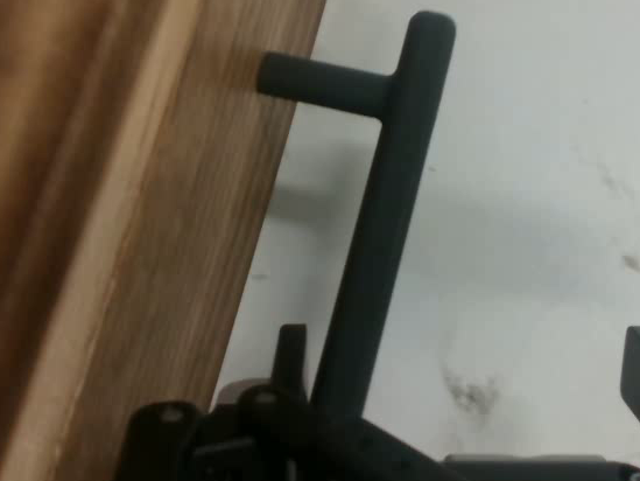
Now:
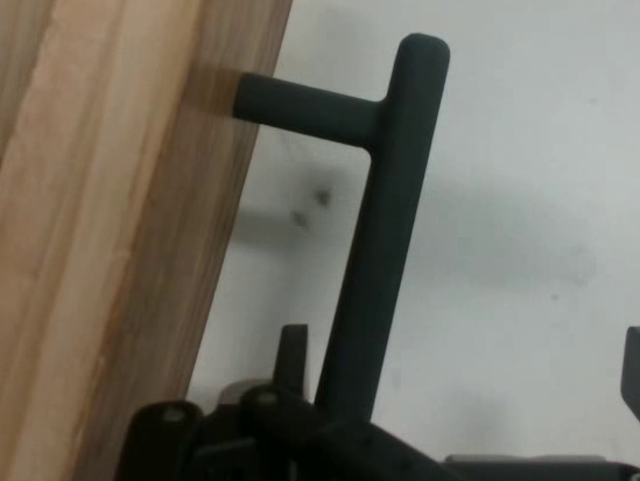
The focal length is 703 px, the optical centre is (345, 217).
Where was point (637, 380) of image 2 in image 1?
on the gripper
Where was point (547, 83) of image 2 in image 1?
out of view
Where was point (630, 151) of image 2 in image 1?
out of view
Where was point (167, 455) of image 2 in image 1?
on the gripper
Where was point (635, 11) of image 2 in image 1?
out of view
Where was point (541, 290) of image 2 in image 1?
out of view
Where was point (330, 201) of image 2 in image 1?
out of view
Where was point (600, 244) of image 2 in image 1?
out of view
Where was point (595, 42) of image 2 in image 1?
out of view
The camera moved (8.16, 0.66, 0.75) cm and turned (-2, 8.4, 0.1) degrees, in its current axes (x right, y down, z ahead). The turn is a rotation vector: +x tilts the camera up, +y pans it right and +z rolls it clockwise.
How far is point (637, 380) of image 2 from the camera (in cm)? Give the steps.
Same point in image 1: it moves with the camera, so can't triangulate
Depth by eye ≈ 16.5 cm
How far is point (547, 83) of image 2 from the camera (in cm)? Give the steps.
Same point in image 1: out of view, so can't triangulate
Depth by eye ≈ 27.3 cm
